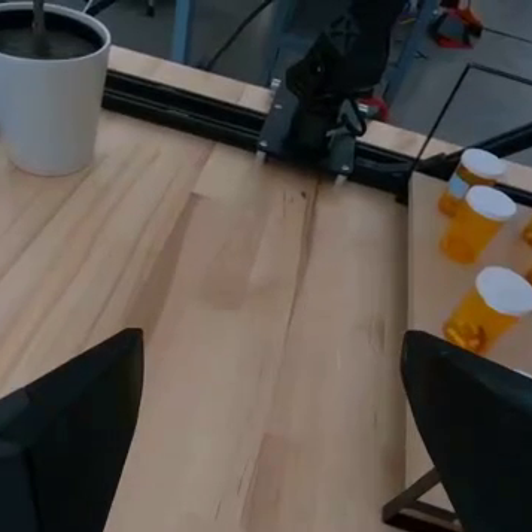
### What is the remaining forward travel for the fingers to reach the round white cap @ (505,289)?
Approx. 9.8 inches.

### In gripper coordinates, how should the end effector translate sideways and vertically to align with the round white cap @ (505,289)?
You'd move 7.7 inches right and 3.3 inches down.

